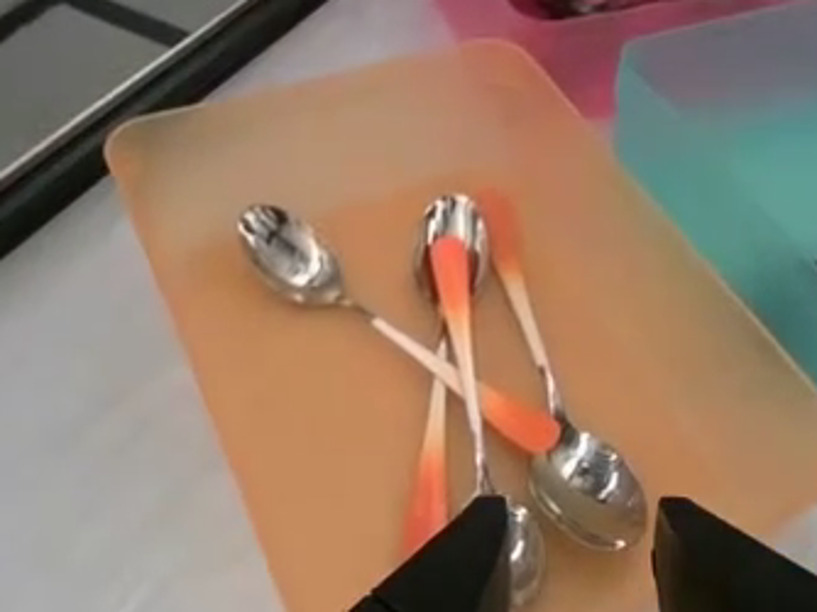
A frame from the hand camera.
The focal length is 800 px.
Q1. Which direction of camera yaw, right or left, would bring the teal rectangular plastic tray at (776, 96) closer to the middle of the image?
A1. right

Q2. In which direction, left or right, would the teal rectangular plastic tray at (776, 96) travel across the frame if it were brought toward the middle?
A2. left

